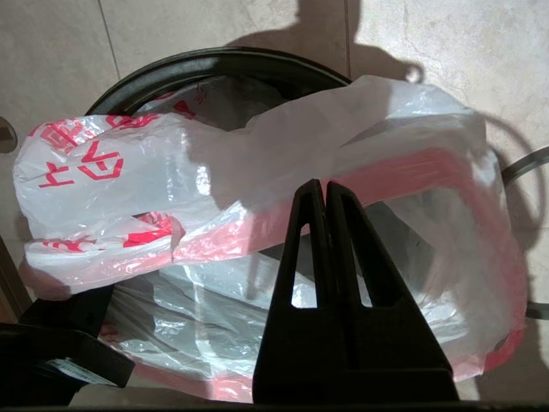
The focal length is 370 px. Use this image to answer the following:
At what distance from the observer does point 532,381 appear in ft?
1.86

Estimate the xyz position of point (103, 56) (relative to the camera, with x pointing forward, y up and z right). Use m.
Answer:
(0.498, 0.195, -0.223)

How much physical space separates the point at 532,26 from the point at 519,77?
0.05 meters

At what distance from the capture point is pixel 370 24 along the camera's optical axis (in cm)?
41.8

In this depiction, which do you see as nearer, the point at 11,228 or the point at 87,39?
the point at 87,39

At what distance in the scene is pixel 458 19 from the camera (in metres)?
0.40

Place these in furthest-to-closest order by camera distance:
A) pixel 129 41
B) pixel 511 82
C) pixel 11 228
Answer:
pixel 11 228 > pixel 129 41 > pixel 511 82

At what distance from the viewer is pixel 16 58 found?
52.2 centimetres

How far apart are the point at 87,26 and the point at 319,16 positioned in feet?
0.97

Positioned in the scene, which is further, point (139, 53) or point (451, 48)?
point (139, 53)

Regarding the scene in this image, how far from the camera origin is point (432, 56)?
417 mm

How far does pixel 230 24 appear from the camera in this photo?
0.45 metres

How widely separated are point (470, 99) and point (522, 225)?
0.18 meters

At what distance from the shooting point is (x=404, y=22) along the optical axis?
41.0 centimetres

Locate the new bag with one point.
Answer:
(99, 171)

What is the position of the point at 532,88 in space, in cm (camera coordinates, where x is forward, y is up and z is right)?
(40.6, 13.4, 29.6)

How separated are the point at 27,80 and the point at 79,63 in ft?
0.28

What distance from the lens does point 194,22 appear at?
0.46 meters
